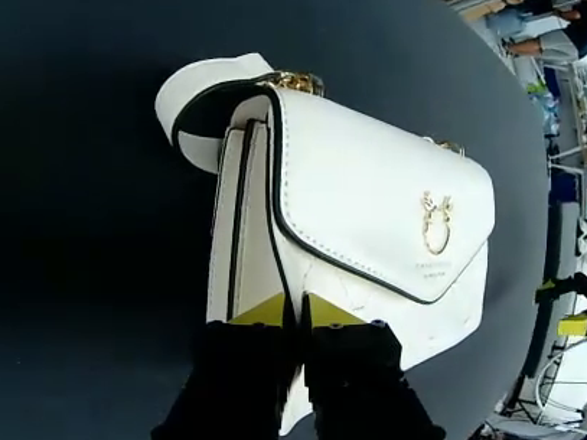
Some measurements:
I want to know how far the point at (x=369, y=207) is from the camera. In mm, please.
Approx. 118 millimetres
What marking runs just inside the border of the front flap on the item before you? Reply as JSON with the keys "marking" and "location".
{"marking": "line of stitching", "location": "along the flap's edge"}
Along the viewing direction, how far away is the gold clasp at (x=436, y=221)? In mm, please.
Approx. 143 millimetres
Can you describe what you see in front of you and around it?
A white handbag with dark edging and gold-coloured hardware lies on a dark surface, right by my gripper's fingers. Past the edge of the surface on the right there is a cluttered room, with part of a person visible near the top corner.
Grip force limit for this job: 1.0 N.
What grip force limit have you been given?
1.0 N
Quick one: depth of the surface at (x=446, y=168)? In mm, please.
Approx. 150 millimetres
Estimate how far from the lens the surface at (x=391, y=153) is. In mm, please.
Approx. 127 millimetres
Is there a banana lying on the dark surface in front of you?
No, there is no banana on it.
